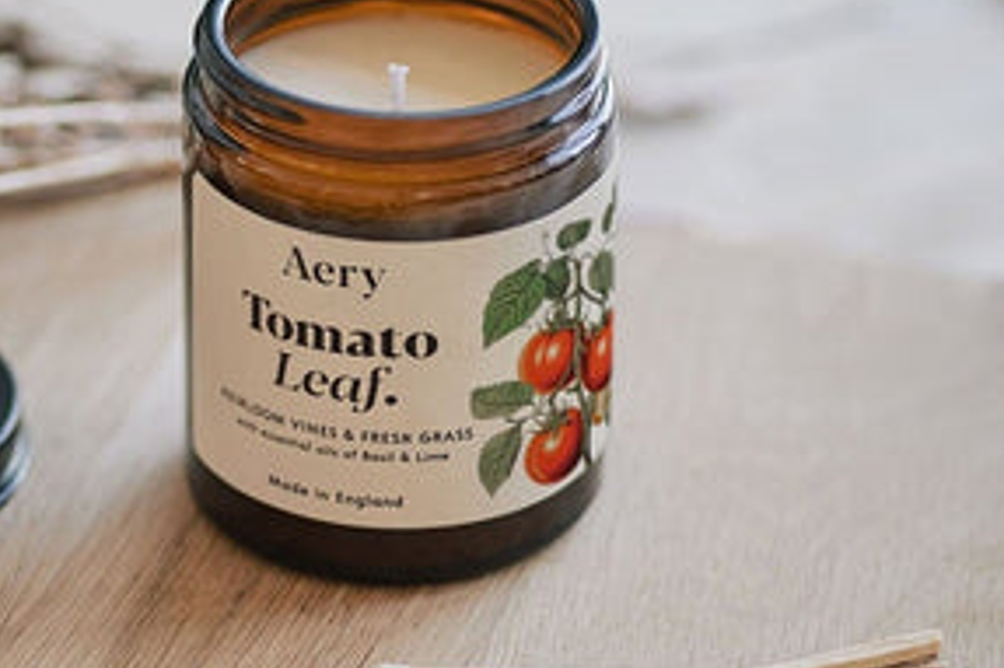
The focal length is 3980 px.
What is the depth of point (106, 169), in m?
0.74
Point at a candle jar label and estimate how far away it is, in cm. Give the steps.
Pixel: (400, 361)
Endpoints: (194, 365), (610, 358)
Size in pixels = sqrt((610 - 194)**2 + (365 - 358)**2) = 416 px
Real size ~ 6.4 cm
Depth = focal length * real size / size in pixels = 3980 * 6.4 / 416 = 61.2 cm
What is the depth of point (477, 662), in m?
0.62
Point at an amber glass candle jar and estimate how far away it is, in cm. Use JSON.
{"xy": [397, 257], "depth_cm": 60.0}
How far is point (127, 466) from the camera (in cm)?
66.7
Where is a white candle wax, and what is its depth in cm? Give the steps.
Pixel: (411, 47)
Endpoints: (243, 57), (561, 57)
Size in pixels = 561 - 243 = 318 px
Real size ~ 5.2 cm
Depth = focal length * real size / size in pixels = 3980 * 5.2 / 318 = 65.1 cm
